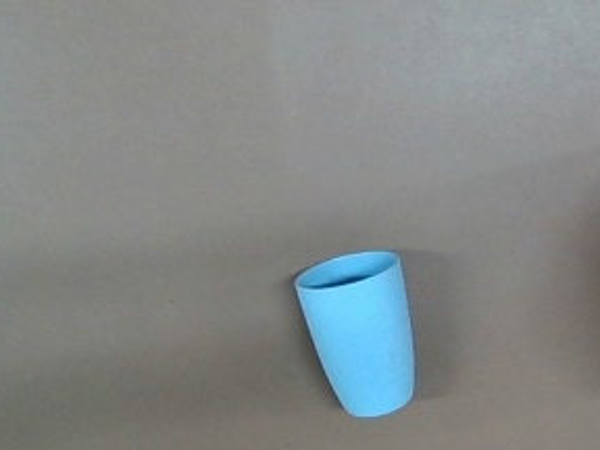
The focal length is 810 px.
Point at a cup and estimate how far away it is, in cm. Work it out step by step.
Location: (357, 332)
Opposite edges: (342, 257), (389, 413)
Size in pixels = sqrt((389 - 342)**2 + (413 - 257)**2) = 163 px
Real size ~ 12.1 cm
Distance from the camera = focal length * real size / size in pixels = 810 * 12.1 / 163 = 60.1 cm
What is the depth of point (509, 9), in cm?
60.2
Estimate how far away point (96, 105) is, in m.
0.603
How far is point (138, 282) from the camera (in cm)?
62.0
